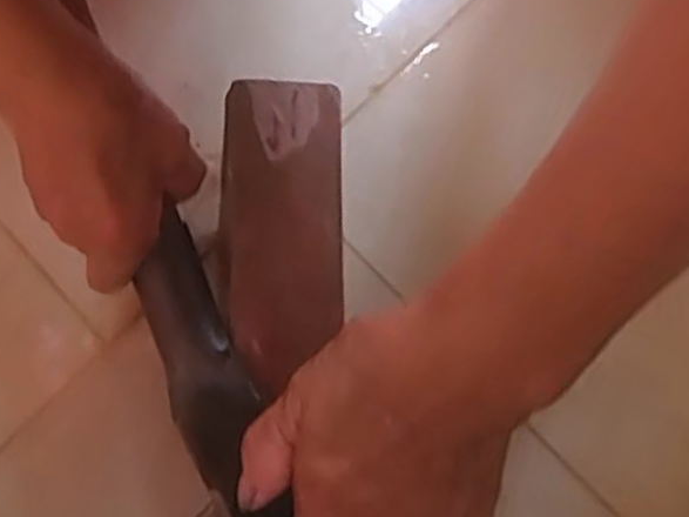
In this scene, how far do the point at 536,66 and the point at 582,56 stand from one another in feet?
0.076

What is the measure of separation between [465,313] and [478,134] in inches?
6.85

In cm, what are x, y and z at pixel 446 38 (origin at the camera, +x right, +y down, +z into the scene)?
(5.5, -12.1, 47.0)

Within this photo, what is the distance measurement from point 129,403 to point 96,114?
0.163 meters

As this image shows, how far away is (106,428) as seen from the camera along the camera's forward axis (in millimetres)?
408

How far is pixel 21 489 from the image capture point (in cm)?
40.1

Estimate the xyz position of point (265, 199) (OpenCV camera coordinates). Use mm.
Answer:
(-35, -26, 373)

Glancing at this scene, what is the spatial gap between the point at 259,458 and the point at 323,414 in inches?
1.38

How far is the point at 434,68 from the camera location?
0.468 meters

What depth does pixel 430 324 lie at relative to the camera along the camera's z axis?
31.9 cm

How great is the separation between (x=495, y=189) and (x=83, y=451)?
24.5 centimetres

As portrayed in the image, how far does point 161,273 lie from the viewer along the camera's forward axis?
0.360m

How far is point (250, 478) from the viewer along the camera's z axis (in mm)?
347

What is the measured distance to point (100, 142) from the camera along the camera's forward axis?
313mm

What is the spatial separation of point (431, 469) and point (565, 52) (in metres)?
0.252

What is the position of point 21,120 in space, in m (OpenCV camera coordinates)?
(-0.127, -0.054, 0.311)

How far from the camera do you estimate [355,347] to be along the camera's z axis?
33.2 cm

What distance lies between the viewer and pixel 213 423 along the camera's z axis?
353 millimetres
